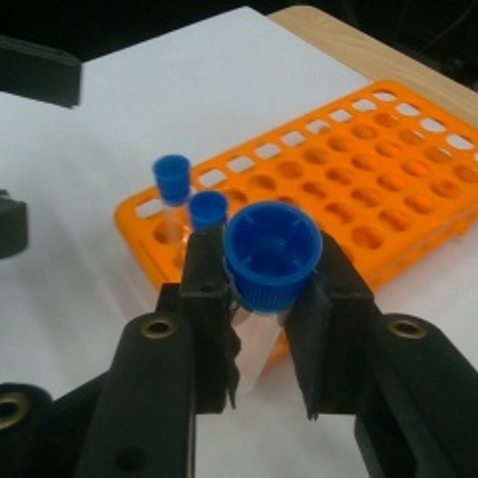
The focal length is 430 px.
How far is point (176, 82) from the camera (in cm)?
43.1
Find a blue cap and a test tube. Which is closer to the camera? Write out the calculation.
Blue cap: pixel (271, 236), depth ≈ 8.9 cm
Test tube: pixel (172, 166), depth ≈ 18.5 cm
Depths: 8.9 < 18.5
Closer to the camera: blue cap
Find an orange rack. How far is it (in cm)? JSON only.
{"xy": [395, 174], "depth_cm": 27.3}
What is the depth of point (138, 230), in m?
0.251
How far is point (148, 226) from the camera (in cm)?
25.3
